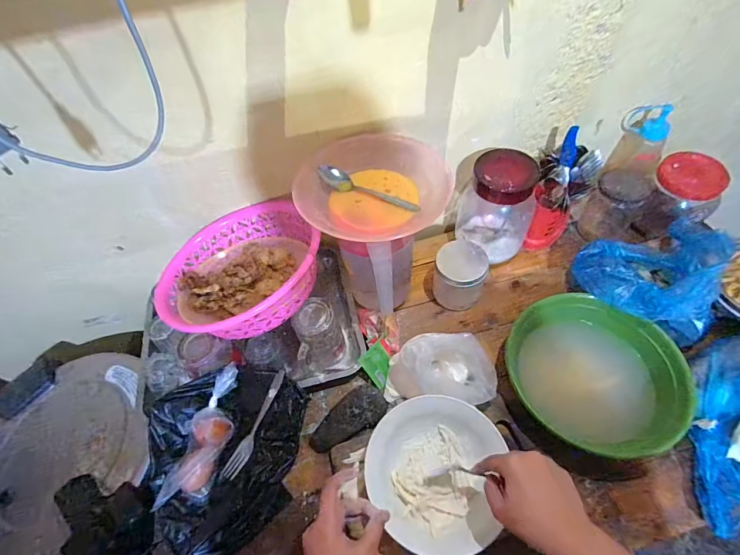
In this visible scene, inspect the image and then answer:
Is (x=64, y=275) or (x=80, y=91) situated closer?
(x=80, y=91)

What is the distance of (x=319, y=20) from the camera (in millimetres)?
464

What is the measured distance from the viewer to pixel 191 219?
670 millimetres

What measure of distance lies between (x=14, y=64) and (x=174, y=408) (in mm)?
484

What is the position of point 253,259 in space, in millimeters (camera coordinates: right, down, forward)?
(-203, -31, 658)

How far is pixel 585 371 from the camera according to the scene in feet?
1.904

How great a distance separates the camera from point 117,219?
663 mm

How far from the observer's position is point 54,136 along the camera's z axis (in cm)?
50.9

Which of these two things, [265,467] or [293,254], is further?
[293,254]

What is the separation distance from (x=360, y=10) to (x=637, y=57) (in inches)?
18.48

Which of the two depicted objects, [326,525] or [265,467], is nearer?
[326,525]

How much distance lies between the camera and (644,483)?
54.2 centimetres

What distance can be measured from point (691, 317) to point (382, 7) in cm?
63.3

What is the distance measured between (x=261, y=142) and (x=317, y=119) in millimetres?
144

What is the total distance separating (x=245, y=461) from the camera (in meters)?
0.553

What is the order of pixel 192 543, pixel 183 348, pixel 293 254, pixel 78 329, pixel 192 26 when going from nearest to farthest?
pixel 192 26, pixel 192 543, pixel 183 348, pixel 293 254, pixel 78 329

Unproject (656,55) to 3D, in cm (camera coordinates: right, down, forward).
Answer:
(47.1, -36.5, 62.0)

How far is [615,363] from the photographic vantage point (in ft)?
1.896

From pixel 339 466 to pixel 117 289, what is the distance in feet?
2.014

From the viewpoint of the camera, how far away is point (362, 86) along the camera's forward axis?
54.3 centimetres

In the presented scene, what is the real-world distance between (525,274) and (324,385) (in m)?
0.436

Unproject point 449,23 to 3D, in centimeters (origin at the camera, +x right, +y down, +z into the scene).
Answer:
(10.5, -33.6, 49.9)

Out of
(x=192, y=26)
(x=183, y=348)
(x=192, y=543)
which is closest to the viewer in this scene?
(x=192, y=26)
